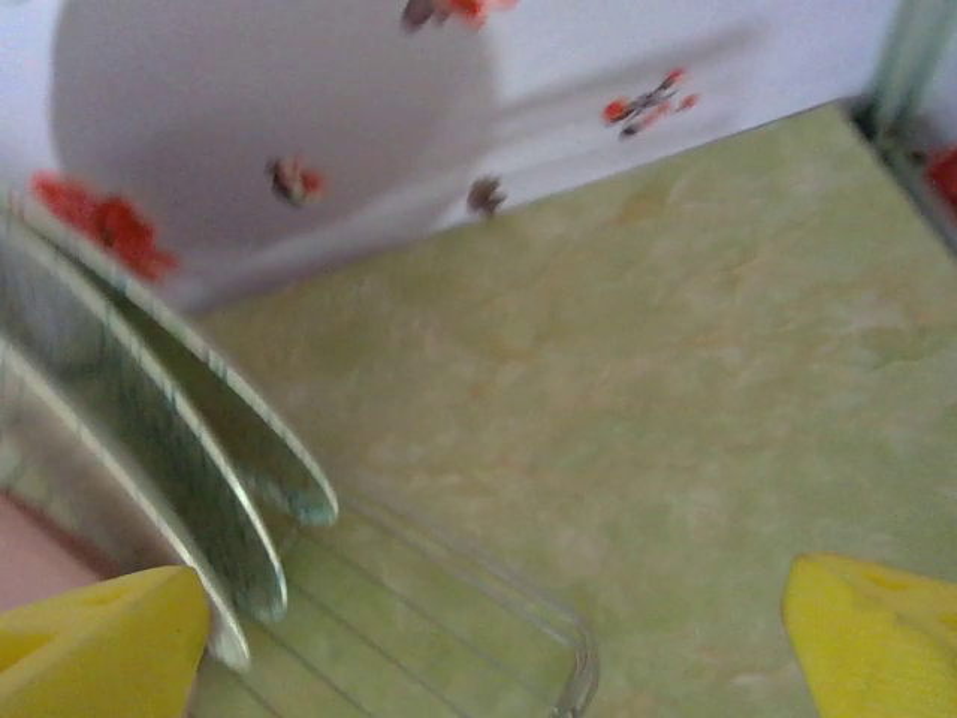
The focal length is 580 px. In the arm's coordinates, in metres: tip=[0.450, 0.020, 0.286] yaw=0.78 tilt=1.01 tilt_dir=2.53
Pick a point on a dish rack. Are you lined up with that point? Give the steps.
Dish rack: pixel (404, 624)
Spot straight below the gripper: (635, 672)
Error right in the picture ≈ -0.134 m
Error up in the picture ≈ 0.031 m
Picture right, in the arm's axes = (cos(yaw), sin(yaw)) = (cos(0.78), sin(0.78)) = (0.711, 0.703)
Picture up, in the arm's axes = (-sin(yaw), cos(yaw)) = (-0.703, 0.711)
Move = error right × picture right + error up × picture up = -0.134 × (0.711, 0.703) + 0.031 × (-0.703, 0.711) = (-0.117, -0.072) m
New position = tip + move = (0.450, 0.020) + (-0.117, -0.072) = (0.333, -0.052) m
Length of the move = √((-0.117)² + (-0.072)²) = 0.137 m
Lined up (within 0.02 m)? 0.137 ≥ 0.02, so no
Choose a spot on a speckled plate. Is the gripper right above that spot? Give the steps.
Speckled plate: pixel (217, 389)
Spot straight below the gripper: (635, 672)
Error right in the picture ≈ -0.153 m
Error up in the picture ≈ 0.110 m
Picture right, in the arm's axes = (cos(yaw), sin(yaw)) = (cos(0.78), sin(0.78)) = (0.711, 0.703)
Picture up, in the arm's axes = (-sin(yaw), cos(yaw)) = (-0.703, 0.711)
Move = error right × picture right + error up × picture up = -0.153 × (0.711, 0.703) + 0.110 × (-0.703, 0.711) = (-0.186, -0.029) m
New position = tip + move = (0.450, 0.020) + (-0.186, -0.029) = (0.264, -0.009) m
Length of the move = √((-0.186)² + (-0.029)²) = 0.188 m
Lined up (within 0.02 m)? 0.188 ≥ 0.02, so no
